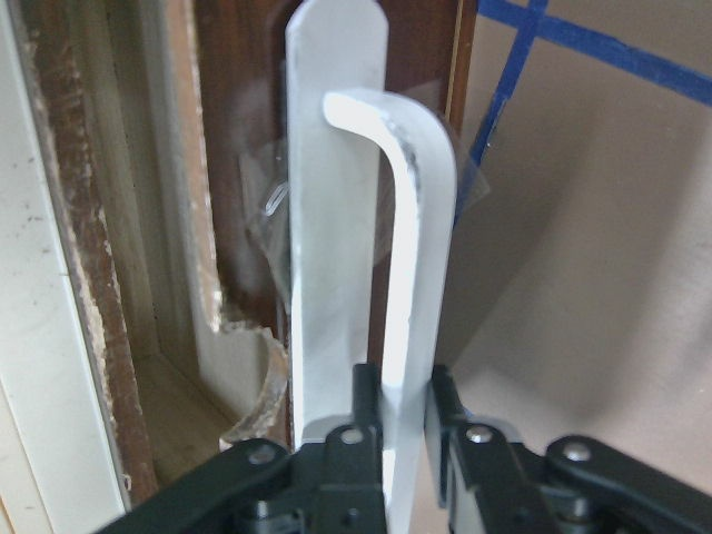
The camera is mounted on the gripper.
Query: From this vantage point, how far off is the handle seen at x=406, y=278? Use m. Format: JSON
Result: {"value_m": 0.12}
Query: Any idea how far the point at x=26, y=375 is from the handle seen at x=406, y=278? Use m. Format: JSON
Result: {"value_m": 0.14}
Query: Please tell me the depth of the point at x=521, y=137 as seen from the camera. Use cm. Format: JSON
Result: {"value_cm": 27}
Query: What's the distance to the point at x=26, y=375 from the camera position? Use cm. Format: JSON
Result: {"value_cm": 18}
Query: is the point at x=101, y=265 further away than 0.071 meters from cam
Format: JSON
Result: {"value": true}
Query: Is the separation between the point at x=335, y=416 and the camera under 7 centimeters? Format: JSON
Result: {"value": false}
